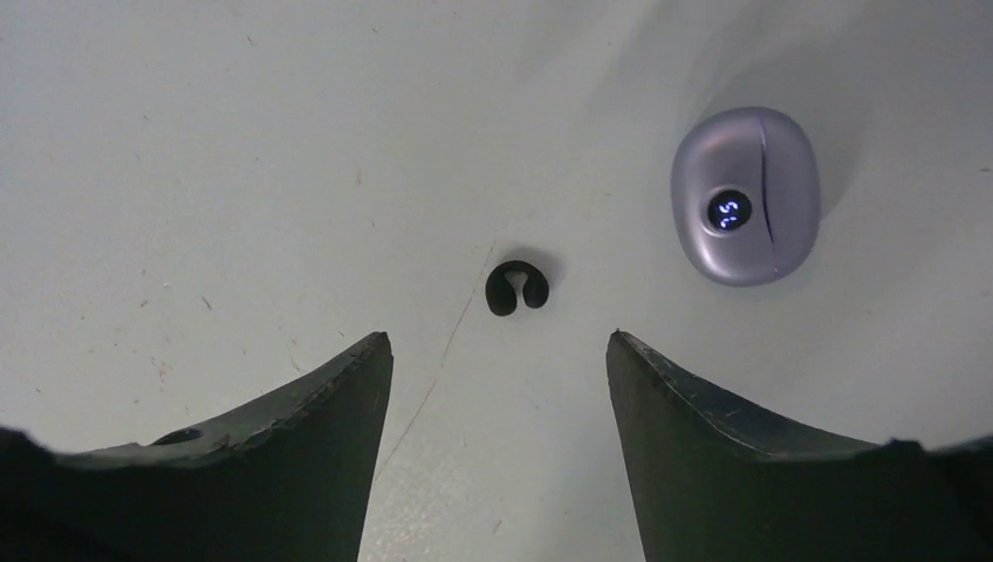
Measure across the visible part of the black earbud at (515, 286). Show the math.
Real size: about 2.6 cm
Edge pixels: (486, 293), (546, 279)
Apparent size = sqrt((546 - 486)^2 + (293 - 279)^2) = 62 px
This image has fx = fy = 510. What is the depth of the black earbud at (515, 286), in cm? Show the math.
Depth = focal length * real size / apparent size = 510 * 2.6 / 62 = 21.4 cm
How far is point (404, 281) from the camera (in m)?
0.230
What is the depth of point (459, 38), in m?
0.195
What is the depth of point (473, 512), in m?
0.263
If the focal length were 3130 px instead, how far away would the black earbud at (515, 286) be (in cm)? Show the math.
Depth = focal length * real size / apparent size = 3130 * 2.6 / 62 = 131.3 cm
